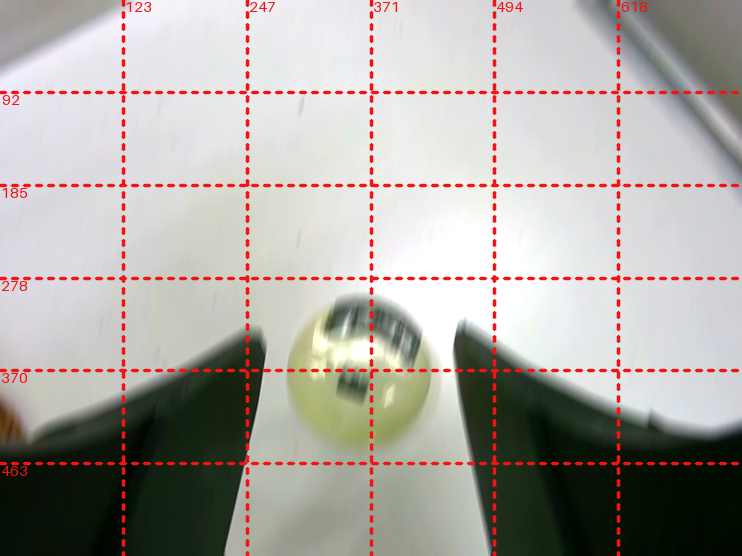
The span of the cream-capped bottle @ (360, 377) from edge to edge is 46 millimeters.
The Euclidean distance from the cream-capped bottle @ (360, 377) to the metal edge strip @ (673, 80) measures 283 millimeters.
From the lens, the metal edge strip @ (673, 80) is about 282 millimeters away.
